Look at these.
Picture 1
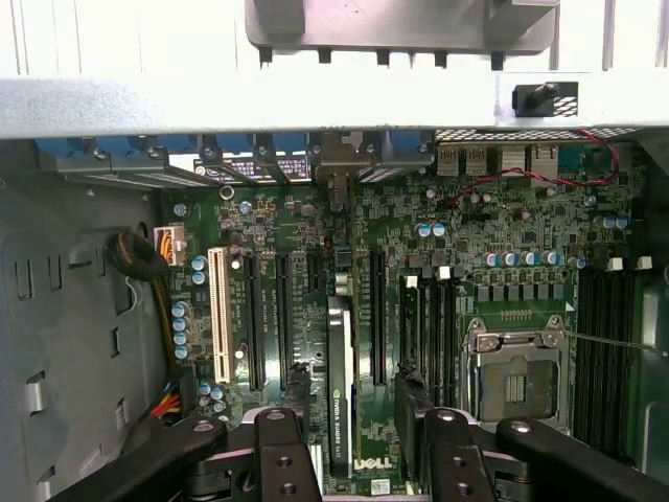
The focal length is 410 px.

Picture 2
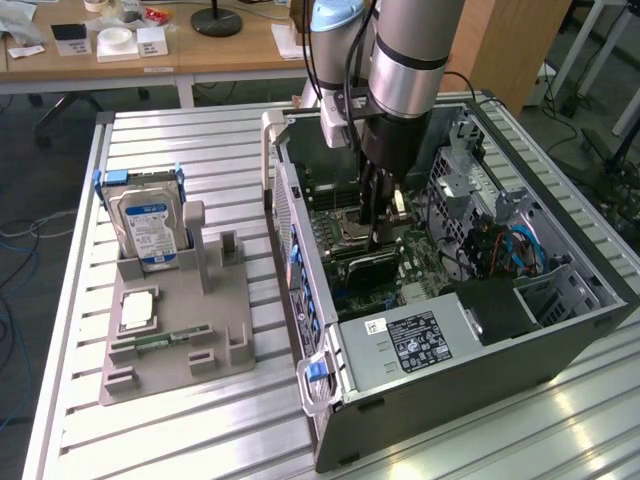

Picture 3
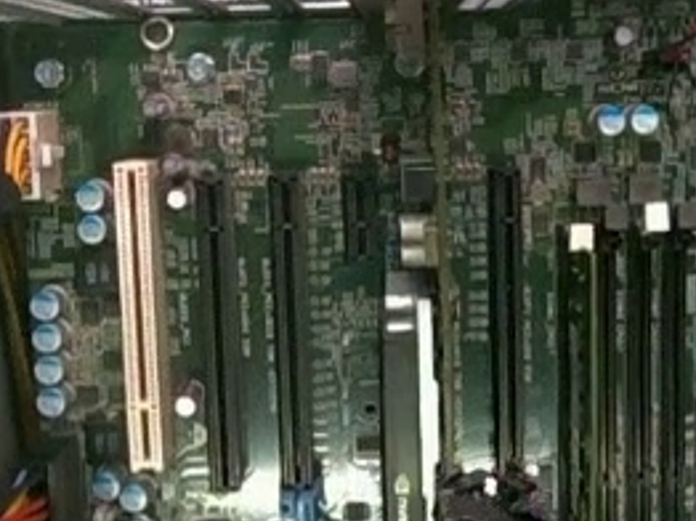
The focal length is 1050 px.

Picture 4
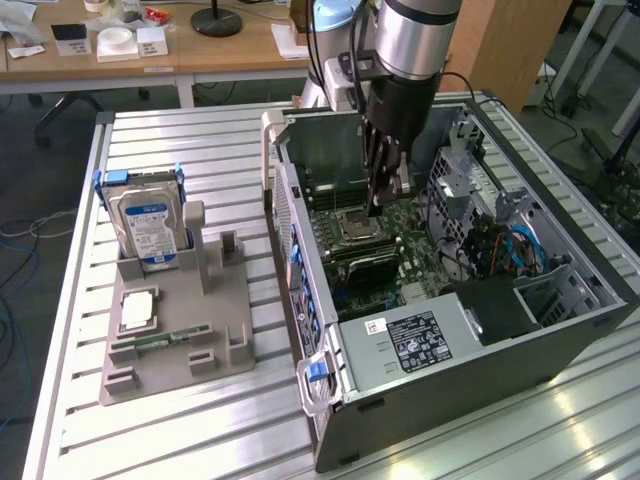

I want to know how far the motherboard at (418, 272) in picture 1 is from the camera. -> Roughly 27.1 cm from the viewpoint.
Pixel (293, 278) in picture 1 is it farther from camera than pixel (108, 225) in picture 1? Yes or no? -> Yes
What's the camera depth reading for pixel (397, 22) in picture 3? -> 28.8 cm.
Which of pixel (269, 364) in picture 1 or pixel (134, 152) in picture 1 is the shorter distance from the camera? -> Pixel (134, 152) in picture 1 is the nearer one.
